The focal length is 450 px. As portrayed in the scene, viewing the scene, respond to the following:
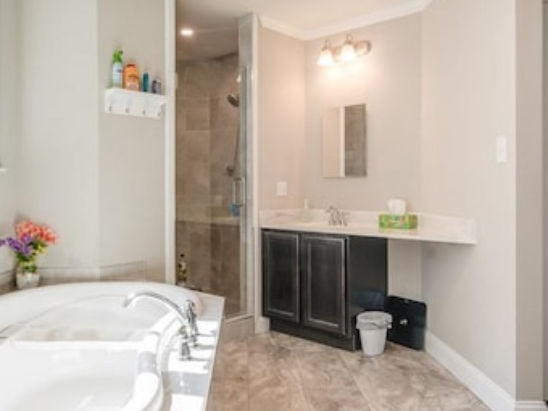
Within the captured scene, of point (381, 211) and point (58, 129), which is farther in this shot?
point (381, 211)

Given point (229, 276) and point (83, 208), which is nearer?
point (83, 208)

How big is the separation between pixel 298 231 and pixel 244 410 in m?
1.35

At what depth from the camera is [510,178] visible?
2.12 metres

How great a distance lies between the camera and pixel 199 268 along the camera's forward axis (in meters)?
4.13

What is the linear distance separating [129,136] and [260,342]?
1687 mm

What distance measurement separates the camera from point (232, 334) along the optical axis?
10.5ft

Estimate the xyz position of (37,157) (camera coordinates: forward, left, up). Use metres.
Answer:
(2.48, 1.35, 0.27)

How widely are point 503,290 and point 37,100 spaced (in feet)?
8.74

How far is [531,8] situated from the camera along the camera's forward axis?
2.09 metres

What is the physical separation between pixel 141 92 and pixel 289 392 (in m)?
1.92

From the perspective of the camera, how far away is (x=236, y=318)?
3276mm

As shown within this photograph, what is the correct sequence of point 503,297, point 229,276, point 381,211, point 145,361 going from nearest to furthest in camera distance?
point 145,361
point 503,297
point 381,211
point 229,276

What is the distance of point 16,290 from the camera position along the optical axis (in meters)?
2.22

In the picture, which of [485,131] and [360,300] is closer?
[485,131]

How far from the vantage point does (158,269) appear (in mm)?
2814

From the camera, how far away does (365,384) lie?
253 centimetres

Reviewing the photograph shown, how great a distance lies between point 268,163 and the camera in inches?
136

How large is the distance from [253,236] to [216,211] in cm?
85

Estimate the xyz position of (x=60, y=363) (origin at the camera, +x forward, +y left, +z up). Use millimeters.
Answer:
(1972, 969, -715)

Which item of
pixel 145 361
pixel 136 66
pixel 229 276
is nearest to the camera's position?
pixel 145 361

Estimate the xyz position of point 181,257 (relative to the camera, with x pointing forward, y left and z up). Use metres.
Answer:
(4.05, 0.86, -0.47)

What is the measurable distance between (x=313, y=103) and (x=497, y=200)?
183cm
